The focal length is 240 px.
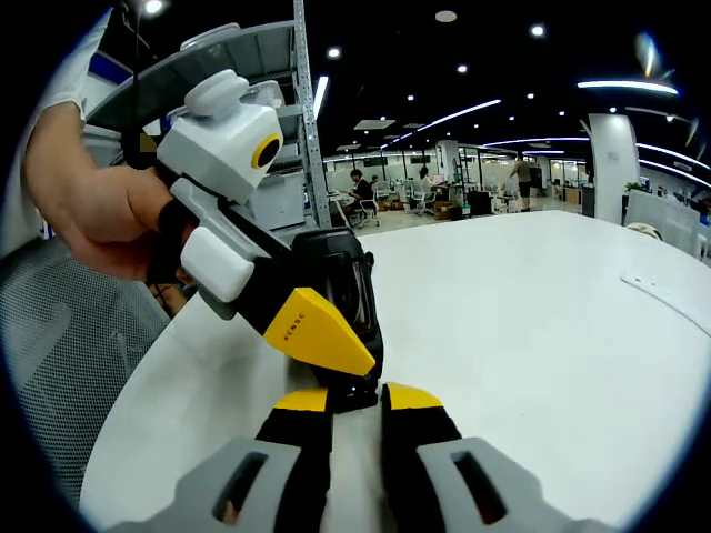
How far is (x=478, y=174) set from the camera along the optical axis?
4.739 meters

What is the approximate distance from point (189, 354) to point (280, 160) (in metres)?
2.176

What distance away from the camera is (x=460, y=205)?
4017mm

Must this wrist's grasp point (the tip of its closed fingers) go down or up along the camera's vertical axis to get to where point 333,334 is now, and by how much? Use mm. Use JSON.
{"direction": "up", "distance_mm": 37}

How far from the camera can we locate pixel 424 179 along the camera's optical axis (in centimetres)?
488.1

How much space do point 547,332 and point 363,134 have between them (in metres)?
6.104

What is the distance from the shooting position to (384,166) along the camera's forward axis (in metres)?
5.302

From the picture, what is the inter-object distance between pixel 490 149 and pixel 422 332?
259.99 inches

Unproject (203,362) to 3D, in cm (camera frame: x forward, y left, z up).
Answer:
(16.2, 13.5, -7.7)

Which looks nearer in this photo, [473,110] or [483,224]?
[483,224]

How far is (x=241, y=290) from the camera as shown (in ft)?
0.287

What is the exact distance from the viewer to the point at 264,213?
1.033 metres

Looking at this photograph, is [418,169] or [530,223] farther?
[418,169]

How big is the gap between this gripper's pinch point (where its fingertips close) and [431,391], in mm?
38

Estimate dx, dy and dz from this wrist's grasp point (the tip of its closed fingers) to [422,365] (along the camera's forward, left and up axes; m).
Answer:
(0.014, -0.037, 0.003)

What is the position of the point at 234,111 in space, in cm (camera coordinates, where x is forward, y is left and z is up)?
(10.1, 7.5, 9.8)

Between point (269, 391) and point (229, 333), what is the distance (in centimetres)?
10.3

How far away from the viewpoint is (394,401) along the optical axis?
0.086m

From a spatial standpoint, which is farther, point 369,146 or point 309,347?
point 369,146

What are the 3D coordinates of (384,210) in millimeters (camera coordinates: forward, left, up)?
(5443, -612, 1525)

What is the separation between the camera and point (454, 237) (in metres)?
0.421

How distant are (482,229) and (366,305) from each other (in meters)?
0.443

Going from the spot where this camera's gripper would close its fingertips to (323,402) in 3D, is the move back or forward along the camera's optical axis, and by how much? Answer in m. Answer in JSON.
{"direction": "back", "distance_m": 0.038}

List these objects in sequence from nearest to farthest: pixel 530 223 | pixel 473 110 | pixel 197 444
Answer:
pixel 197 444
pixel 530 223
pixel 473 110

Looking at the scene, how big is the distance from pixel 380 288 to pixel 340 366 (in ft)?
0.552

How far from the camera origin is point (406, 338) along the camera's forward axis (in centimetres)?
17.0

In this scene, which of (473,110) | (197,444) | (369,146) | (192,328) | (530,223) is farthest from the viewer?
(369,146)
